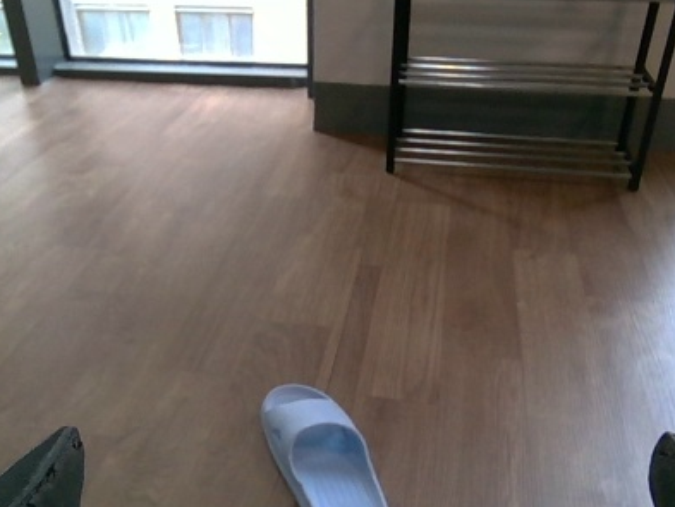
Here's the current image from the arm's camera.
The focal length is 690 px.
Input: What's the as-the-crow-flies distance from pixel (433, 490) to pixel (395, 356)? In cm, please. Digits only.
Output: 23
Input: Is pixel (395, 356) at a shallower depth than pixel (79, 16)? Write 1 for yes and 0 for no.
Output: 1
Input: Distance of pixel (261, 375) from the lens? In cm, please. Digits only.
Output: 88
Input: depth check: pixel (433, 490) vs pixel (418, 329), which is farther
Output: pixel (418, 329)
